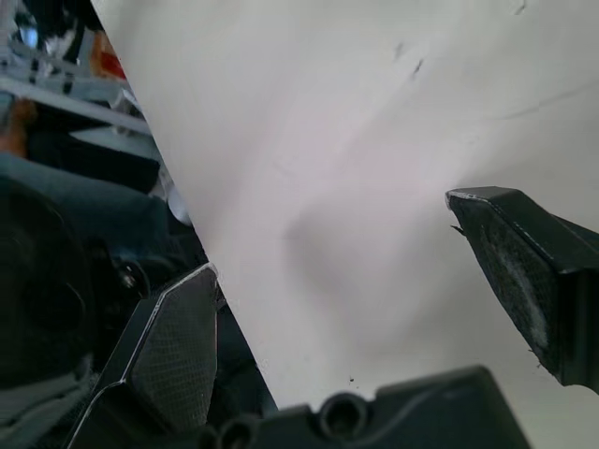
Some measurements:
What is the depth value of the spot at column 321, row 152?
It's roughly 0.147 metres from the lens.
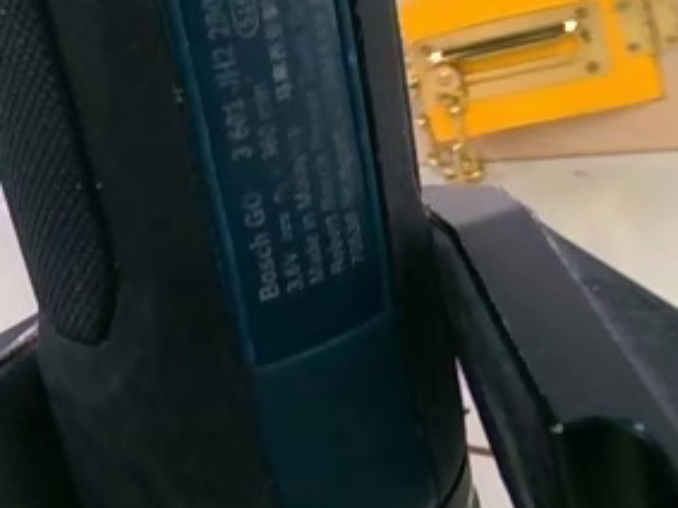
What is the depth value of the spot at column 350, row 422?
It's roughly 0.076 metres from the lens.
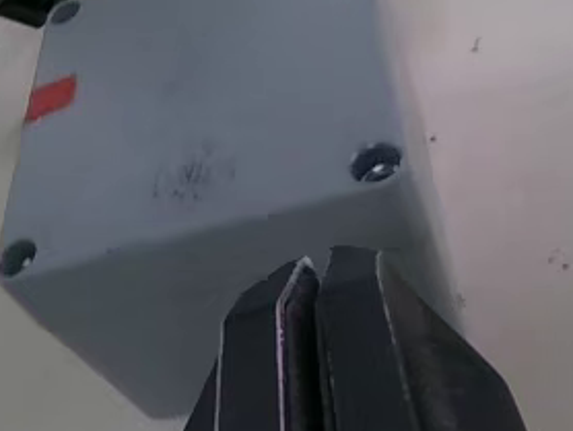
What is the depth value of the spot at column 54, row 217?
It's roughly 0.125 metres from the lens.
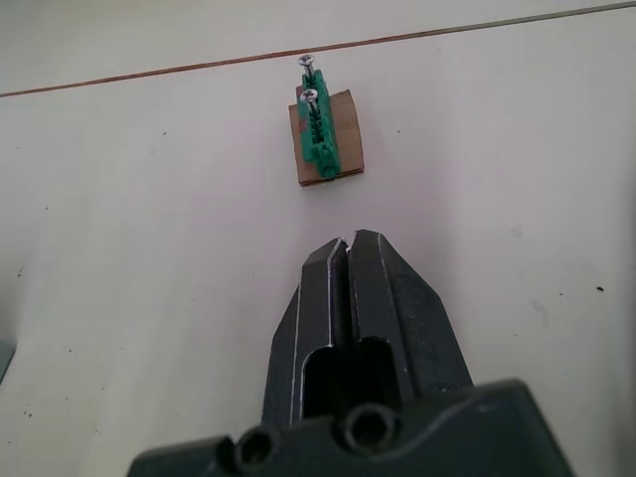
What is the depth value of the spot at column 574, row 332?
It's roughly 0.097 metres from the lens.
